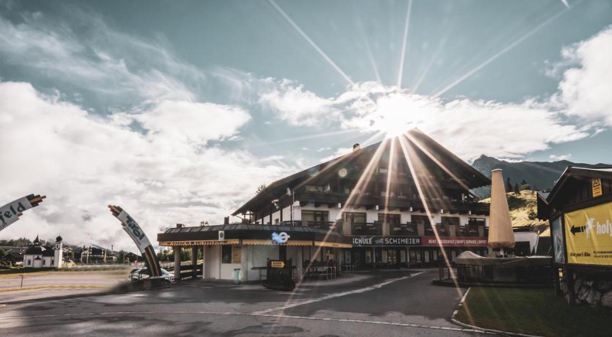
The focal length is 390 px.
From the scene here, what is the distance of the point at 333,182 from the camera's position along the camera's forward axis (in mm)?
42964

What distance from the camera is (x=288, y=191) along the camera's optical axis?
131ft

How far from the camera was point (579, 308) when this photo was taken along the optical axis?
478 inches

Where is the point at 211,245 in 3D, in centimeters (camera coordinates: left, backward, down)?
(683, -2809, 564)

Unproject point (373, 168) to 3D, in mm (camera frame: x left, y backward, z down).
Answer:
(-7808, -45000, 35)

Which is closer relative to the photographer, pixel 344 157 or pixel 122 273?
pixel 122 273

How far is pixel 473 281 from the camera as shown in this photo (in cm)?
2111

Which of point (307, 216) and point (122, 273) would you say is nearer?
point (122, 273)

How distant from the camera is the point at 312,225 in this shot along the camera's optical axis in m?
38.3

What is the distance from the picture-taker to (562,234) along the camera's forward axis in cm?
1432

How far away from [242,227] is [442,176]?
34660 millimetres

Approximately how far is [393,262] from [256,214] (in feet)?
67.6

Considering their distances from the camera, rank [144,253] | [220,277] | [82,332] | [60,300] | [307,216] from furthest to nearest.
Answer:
[307,216] → [220,277] → [144,253] → [60,300] → [82,332]

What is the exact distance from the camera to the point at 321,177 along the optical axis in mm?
41733

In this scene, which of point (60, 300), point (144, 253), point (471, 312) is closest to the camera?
point (471, 312)

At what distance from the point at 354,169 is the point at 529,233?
85.5ft

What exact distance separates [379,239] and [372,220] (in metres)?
3.75

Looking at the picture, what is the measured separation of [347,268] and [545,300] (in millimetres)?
22782

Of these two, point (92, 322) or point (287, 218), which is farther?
point (287, 218)

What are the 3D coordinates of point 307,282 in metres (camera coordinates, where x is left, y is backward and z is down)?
(-0.07, -25.10, 7.37)

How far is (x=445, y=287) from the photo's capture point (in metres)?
21.0

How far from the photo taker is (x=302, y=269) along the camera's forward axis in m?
29.0

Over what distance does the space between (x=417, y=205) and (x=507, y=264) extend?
27024 mm
